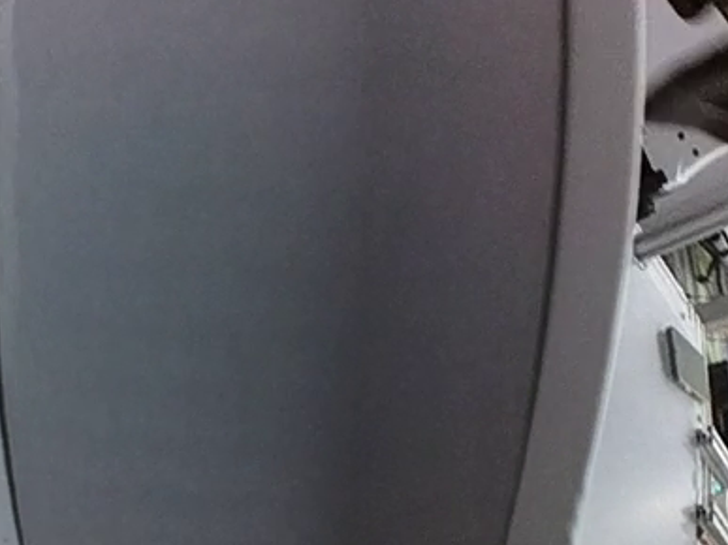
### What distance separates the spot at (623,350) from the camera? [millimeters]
approx. 715 millimeters

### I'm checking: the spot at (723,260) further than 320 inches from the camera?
no

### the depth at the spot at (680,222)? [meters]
approx. 0.825 meters

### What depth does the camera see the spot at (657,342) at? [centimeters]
approx. 81.1 centimeters

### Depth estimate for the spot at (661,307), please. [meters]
approx. 0.870 meters

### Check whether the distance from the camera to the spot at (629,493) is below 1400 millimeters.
yes

